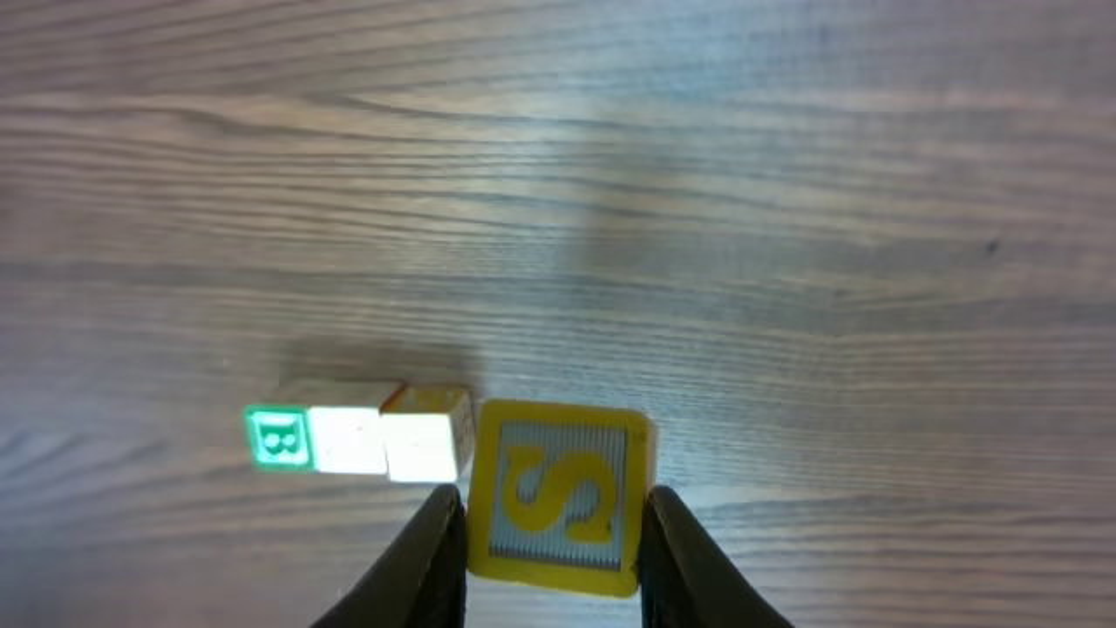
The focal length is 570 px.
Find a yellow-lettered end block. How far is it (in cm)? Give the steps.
Position in the image: (564, 461)
Endpoints: (547, 587), (572, 407)
Size in pixels = √((572 − 547)² + (587 − 407)²) = 182 px
Actual size ≈ 3.0 cm
Distance = focal length × actual size ÷ size in pixels = 570 × 3.0 ÷ 182 = 9.4 cm
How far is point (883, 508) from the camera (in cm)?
24.2
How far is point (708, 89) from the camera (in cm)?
20.7
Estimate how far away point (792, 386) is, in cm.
23.3
